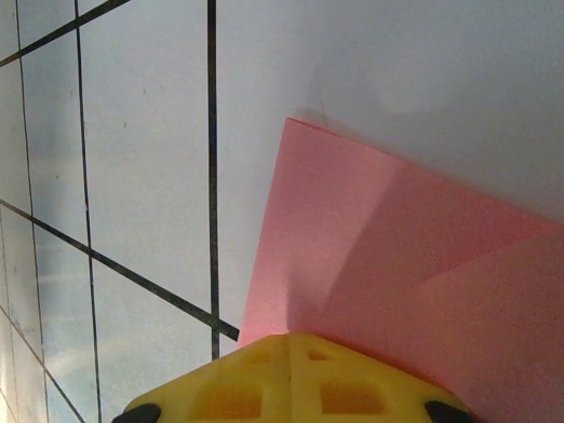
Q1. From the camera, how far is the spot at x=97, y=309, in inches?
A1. 7.7 in

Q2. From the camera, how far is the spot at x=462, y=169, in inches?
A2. 2.6 in

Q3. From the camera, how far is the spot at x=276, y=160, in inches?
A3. 3.8 in

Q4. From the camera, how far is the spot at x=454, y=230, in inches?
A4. 2.6 in

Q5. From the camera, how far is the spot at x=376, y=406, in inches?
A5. 2.8 in

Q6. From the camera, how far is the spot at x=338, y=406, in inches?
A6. 2.9 in

